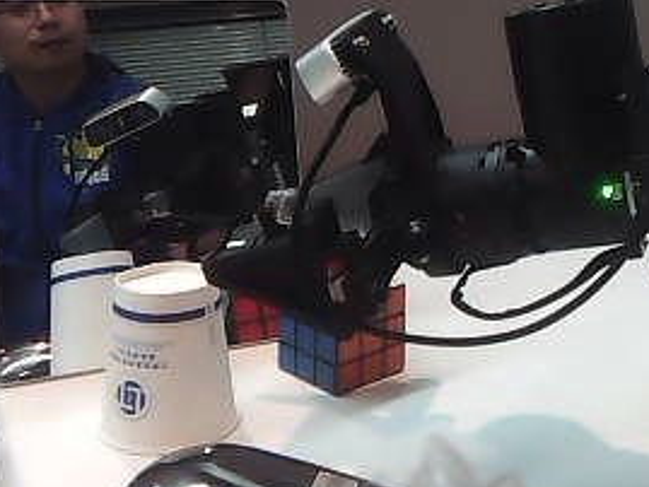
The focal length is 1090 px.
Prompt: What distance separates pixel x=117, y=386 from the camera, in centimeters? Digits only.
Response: 62.3

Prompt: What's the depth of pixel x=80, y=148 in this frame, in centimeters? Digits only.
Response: 71.6

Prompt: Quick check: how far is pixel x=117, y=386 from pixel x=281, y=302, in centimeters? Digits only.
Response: 15.1

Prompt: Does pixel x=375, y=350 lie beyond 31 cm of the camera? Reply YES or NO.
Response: YES

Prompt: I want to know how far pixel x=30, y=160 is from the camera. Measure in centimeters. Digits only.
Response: 70.6

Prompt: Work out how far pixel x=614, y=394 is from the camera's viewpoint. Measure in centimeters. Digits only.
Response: 67.1

